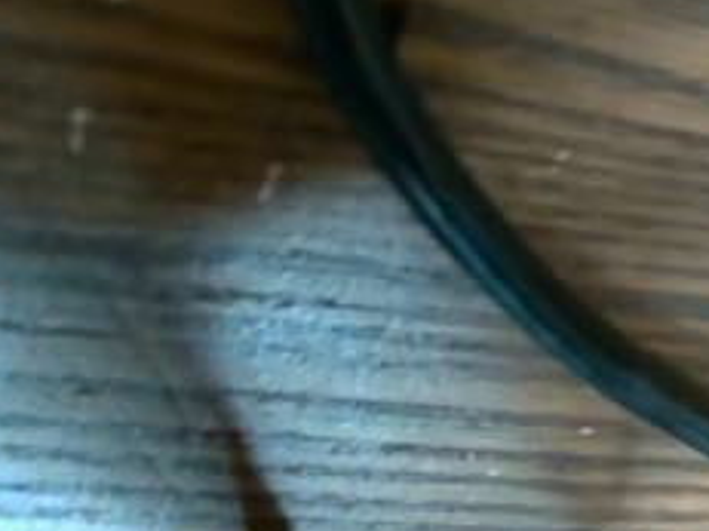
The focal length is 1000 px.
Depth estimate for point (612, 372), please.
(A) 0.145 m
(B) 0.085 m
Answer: B
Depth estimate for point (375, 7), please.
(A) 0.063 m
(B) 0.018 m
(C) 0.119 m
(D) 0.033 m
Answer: A
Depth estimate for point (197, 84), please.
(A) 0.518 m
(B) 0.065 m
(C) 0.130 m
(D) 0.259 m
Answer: B
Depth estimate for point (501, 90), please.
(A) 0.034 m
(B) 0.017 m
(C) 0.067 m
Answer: C
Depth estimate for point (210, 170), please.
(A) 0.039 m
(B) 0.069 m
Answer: B
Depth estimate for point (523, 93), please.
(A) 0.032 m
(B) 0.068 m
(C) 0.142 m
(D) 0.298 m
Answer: B
